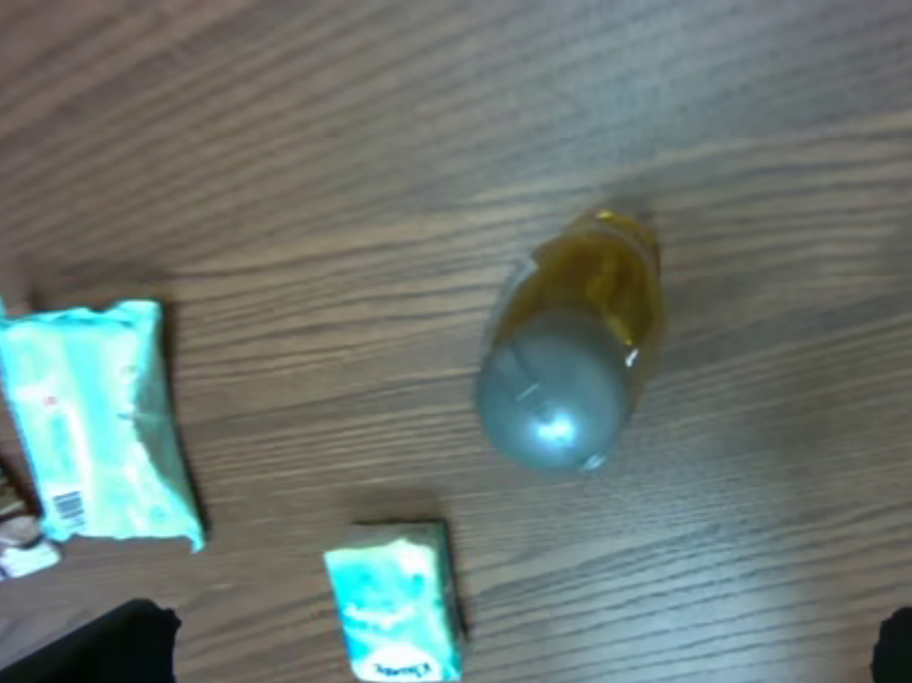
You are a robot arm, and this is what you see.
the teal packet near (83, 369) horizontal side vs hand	left
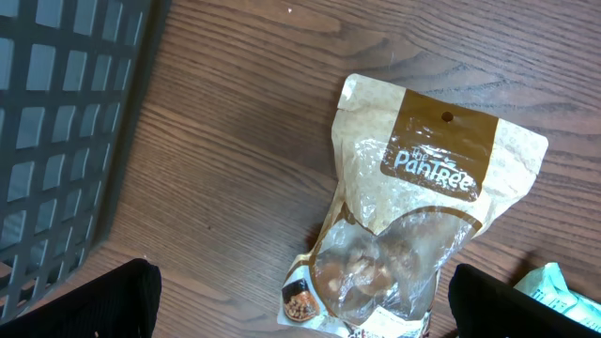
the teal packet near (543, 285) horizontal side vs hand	right
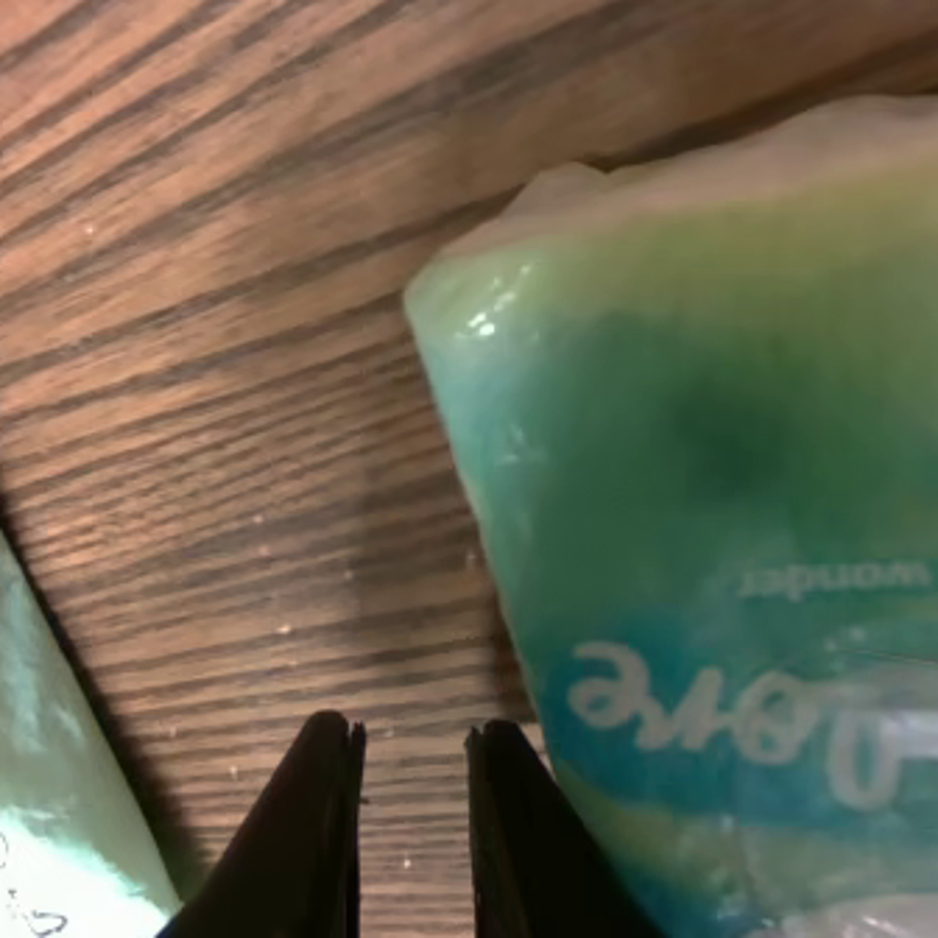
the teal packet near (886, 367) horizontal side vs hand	right
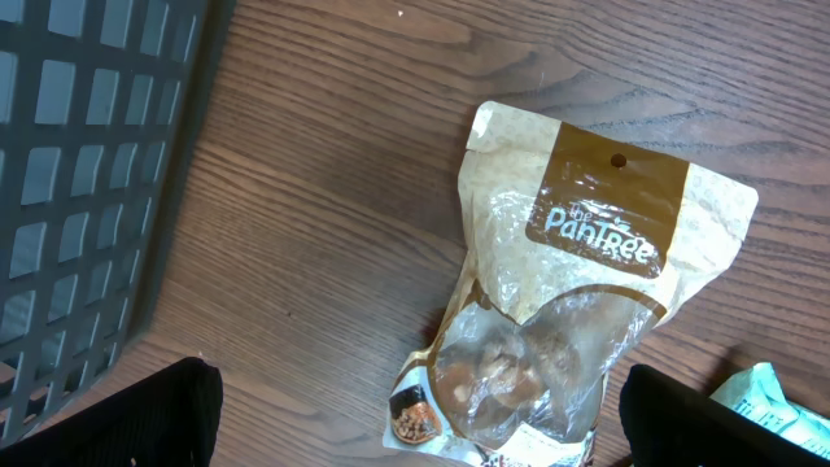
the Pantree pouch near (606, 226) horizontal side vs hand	right
